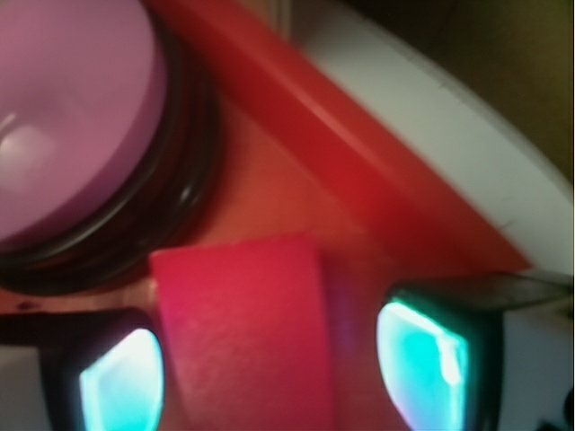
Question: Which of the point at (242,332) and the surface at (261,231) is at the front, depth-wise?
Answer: the point at (242,332)

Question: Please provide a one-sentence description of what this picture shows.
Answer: A blurry close-up shows a gripper with two glowing bluish-green fingertips around a red block on a red surface, with a round purple object on a black base nearby.

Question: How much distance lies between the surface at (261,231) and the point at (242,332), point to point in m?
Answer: ~0.031 m

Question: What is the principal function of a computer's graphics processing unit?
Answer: It performs many calculations in parallel, chiefly to render images.

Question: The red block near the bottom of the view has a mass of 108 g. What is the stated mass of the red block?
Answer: The stated mass of the red block is 108 g.

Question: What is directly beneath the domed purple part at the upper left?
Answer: The purple part sits on a round black base.

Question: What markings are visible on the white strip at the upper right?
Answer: Small dark scuff marks

